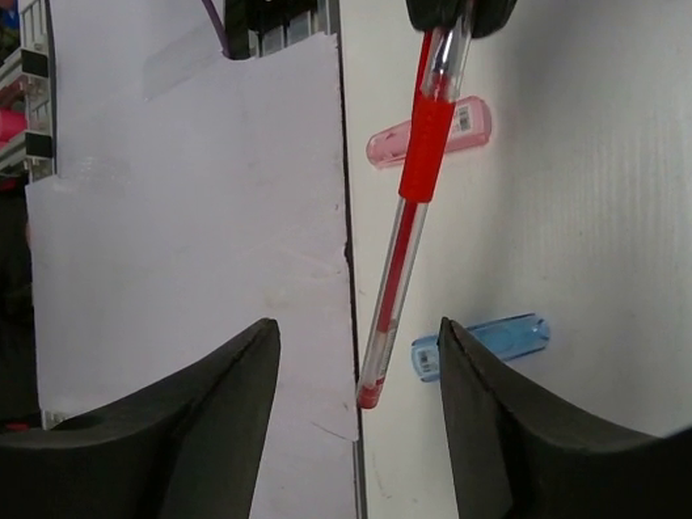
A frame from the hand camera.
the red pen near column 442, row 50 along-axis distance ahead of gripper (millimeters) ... 44
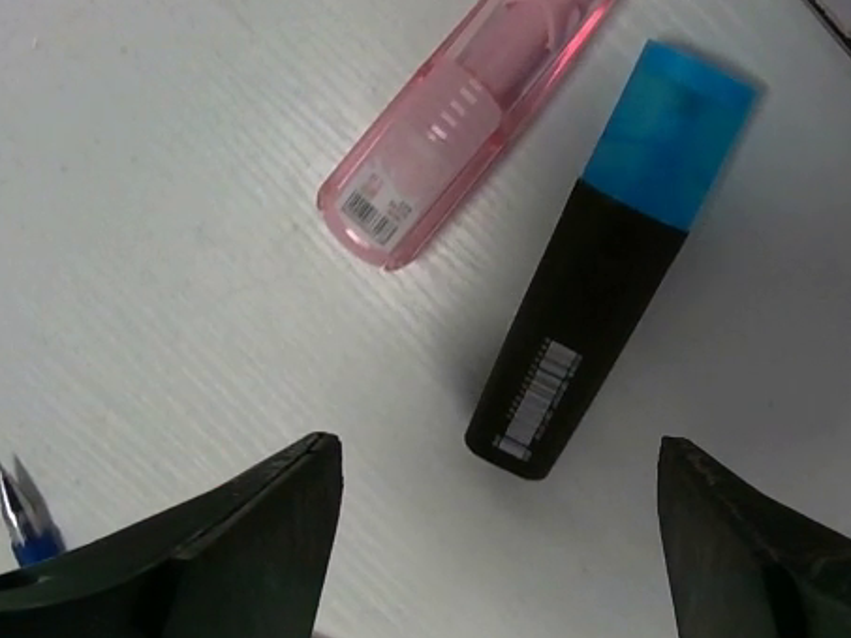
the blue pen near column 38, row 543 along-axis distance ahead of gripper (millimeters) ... 20
